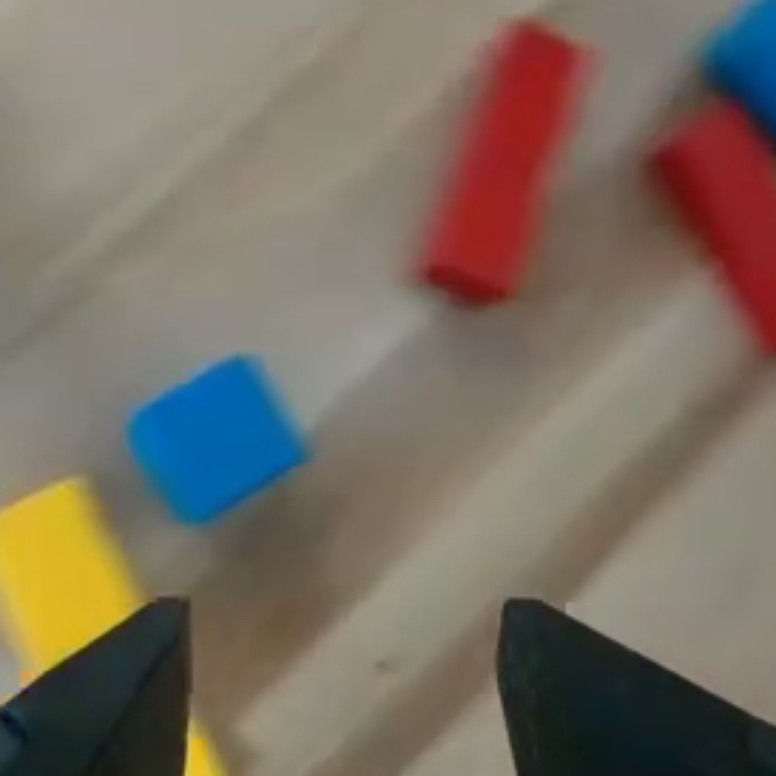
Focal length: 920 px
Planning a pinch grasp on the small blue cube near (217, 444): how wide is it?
35 millimeters

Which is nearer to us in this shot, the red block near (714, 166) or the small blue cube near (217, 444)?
The small blue cube

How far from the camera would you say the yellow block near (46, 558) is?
224 millimeters

